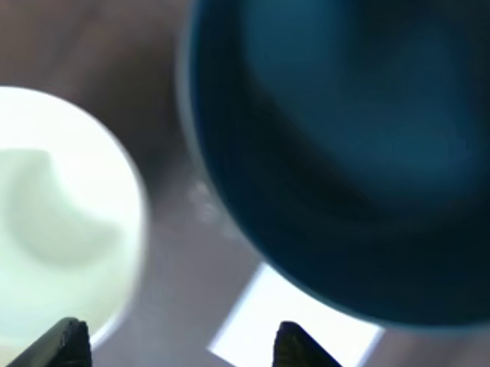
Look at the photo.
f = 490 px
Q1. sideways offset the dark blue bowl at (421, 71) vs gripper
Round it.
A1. That's 4 inches to the right.

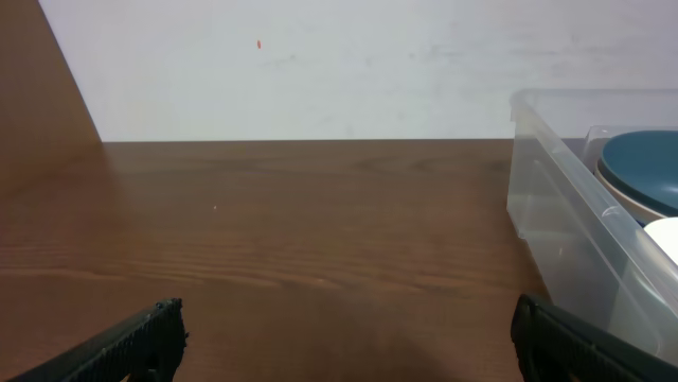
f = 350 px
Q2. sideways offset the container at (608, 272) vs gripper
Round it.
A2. That's 6 inches to the right.

